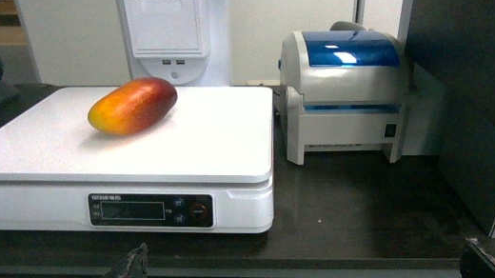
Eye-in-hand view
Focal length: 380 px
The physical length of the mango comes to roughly 0.113 metres.
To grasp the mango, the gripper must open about 0.059 metres.
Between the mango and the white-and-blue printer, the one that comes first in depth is the mango.
